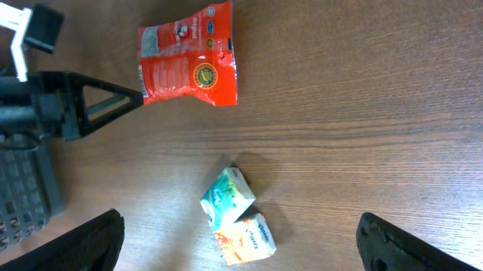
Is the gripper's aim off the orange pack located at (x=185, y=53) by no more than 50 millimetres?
no
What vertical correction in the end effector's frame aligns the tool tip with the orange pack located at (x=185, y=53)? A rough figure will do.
It's 38 millimetres up in the gripper's frame.
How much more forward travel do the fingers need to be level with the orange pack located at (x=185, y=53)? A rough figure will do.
I'd say 232 millimetres.
